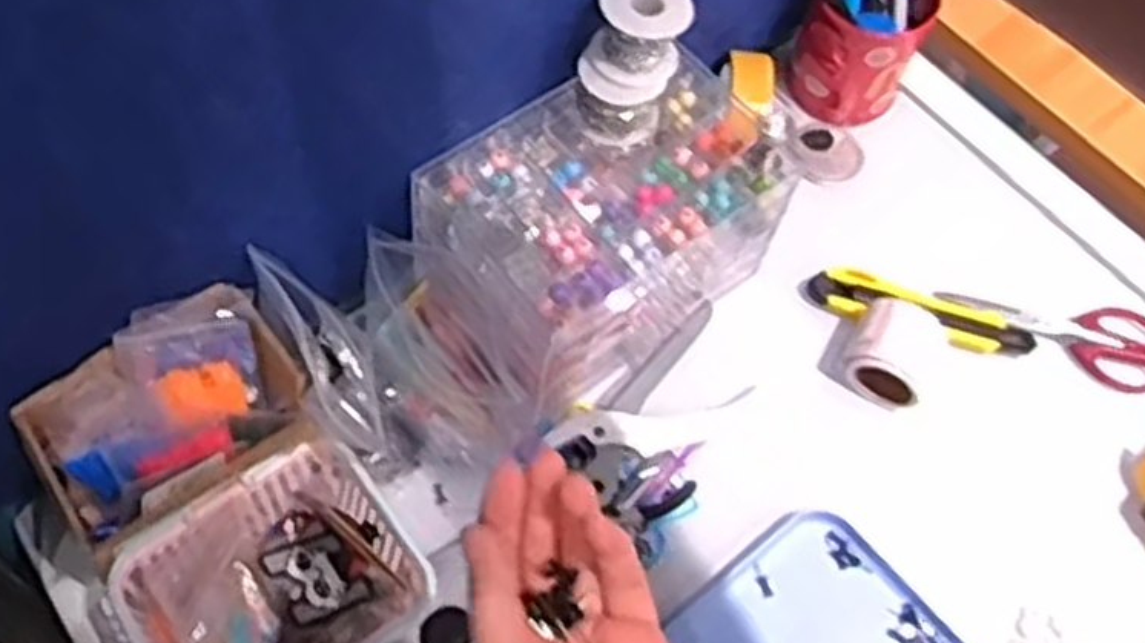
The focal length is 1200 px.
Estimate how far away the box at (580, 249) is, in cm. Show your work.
Edge pixels: (511, 311), (771, 110)
Physical size across the line of sight ≈ 22.7 cm
Size in the image = √((771 − 511)² + (311 − 110)²) = 329 px
Distance from the camera = focal length × physical size / size in the image = 1200 × 22.7 / 329 = 82.8 cm
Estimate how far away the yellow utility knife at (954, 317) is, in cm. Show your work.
Edge pixels: (805, 281), (1036, 347)
Physical size across the line of sight ≈ 17.0 cm
Size in the image = √((1036 − 805)² + (347 − 281)²) = 240 px
Distance from the camera = focal length × physical size / size in the image = 1200 × 17.0 / 240 = 85.0 cm
